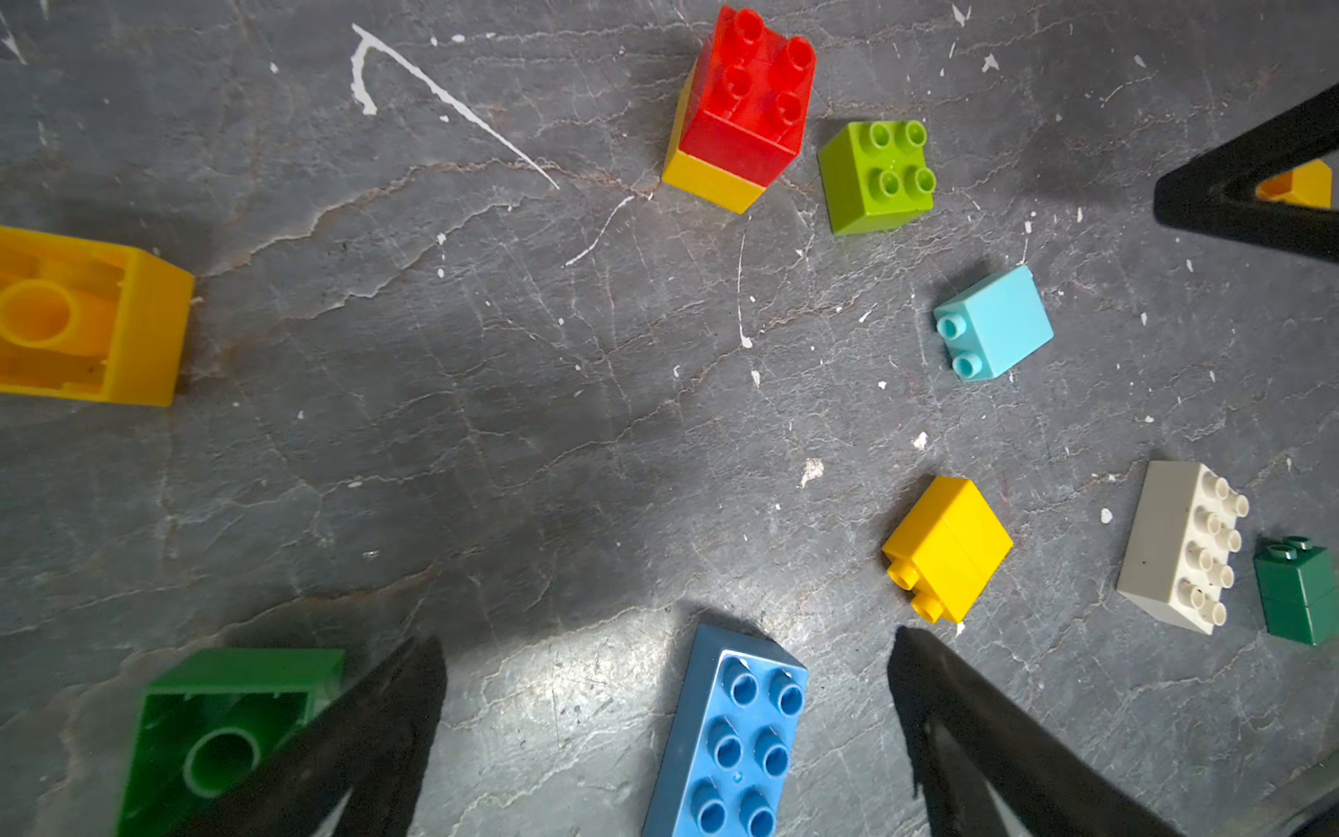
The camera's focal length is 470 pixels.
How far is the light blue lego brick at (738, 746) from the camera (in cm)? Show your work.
Physical size ~ 3.6 cm
Edges: (671, 729), (790, 760)
Apparent size = sqrt((790 - 671)**2 + (760 - 729)**2) = 123 px
Distance from the camera = focal length * physical size / apparent size = 470 * 3.6 / 123 = 13.8 cm
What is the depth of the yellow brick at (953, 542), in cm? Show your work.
Physical size ~ 4.2 cm
Edges: (913, 595), (985, 502)
Apparent size = sqrt((985 - 913)**2 + (595 - 502)**2) = 118 px
Distance from the camera = focal length * physical size / apparent size = 470 * 4.2 / 118 = 16.7 cm
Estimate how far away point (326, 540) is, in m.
0.126
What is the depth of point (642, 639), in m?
0.150
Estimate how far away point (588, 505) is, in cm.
14.7
